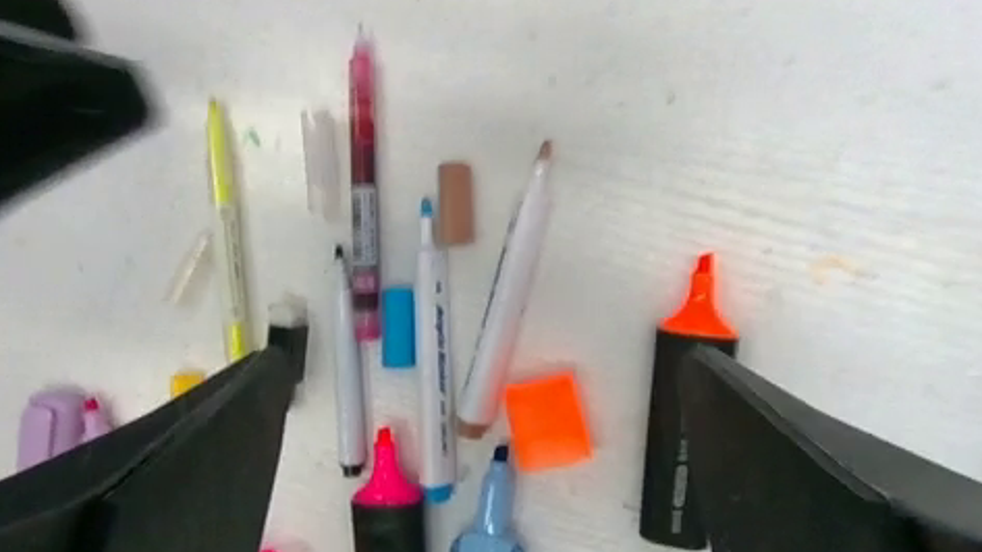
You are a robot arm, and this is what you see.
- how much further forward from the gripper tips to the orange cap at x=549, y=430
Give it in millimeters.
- about 50 mm
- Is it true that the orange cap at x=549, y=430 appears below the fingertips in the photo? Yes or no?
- yes
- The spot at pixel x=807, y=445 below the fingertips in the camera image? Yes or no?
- yes
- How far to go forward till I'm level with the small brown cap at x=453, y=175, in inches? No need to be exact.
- about 5 in
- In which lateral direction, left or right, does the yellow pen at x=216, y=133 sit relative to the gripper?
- left
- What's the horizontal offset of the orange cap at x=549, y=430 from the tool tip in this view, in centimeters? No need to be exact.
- right 2 cm
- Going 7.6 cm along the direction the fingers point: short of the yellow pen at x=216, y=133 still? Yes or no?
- yes
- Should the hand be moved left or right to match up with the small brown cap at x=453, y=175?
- left
